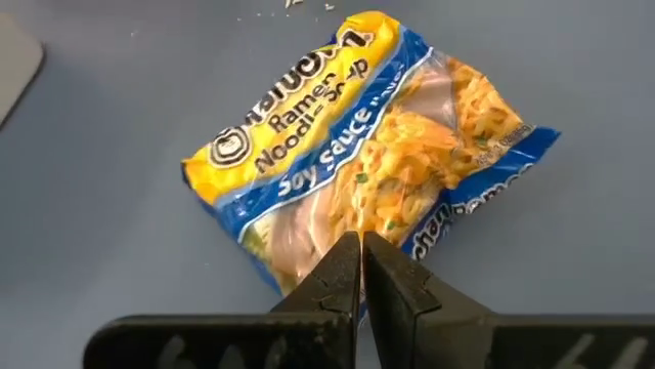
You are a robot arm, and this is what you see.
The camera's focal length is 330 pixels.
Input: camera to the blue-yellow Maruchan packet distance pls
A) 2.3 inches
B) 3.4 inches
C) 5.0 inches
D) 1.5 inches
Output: C
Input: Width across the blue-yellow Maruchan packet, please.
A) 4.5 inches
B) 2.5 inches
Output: A
